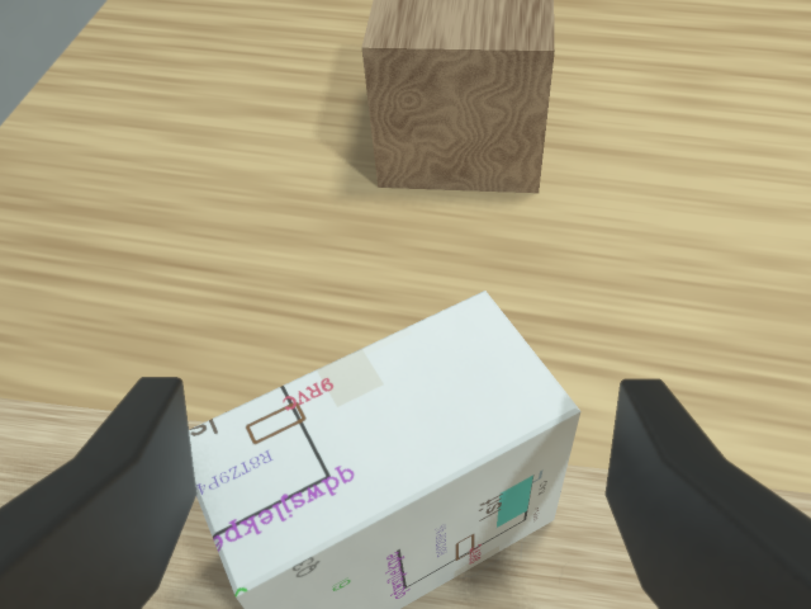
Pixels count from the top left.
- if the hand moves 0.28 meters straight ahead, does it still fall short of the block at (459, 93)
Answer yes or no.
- no
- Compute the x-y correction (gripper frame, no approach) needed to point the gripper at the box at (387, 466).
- 0.003 meters to the left, then 0.008 meters down
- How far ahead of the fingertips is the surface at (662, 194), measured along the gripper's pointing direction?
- roughly 0.128 meters
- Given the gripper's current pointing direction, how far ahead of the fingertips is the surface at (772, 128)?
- roughly 0.153 meters
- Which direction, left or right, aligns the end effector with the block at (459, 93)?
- right
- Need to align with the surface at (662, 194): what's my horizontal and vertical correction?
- 0.082 meters to the right, then 0.006 meters up
